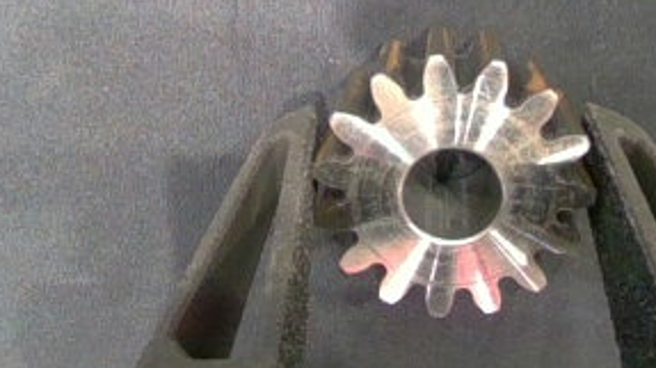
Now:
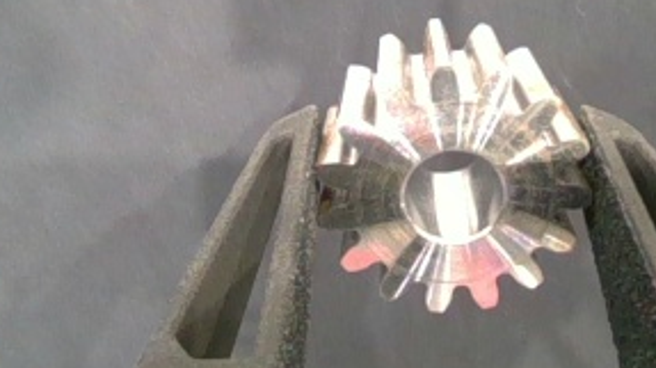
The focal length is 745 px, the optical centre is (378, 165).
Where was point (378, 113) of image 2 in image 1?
moved
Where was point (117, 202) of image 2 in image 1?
out of view
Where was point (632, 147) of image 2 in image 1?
on the gripper
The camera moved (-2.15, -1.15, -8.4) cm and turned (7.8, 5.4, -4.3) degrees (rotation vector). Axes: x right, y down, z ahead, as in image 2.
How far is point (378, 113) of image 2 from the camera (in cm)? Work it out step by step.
Same point in image 1: it moved, so can't triangulate
Depth by eye ~ 11.1 cm
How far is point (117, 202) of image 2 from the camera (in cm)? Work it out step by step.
Same point in image 1: out of view, so can't triangulate
Depth by eye ~ 21.4 cm
